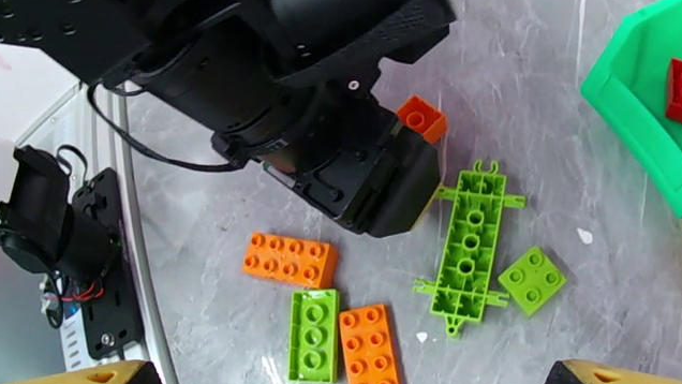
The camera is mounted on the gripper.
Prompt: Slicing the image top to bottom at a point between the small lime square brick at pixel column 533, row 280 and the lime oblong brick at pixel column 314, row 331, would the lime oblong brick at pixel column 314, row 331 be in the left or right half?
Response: left

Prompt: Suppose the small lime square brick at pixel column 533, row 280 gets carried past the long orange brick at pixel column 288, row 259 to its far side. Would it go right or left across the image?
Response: left

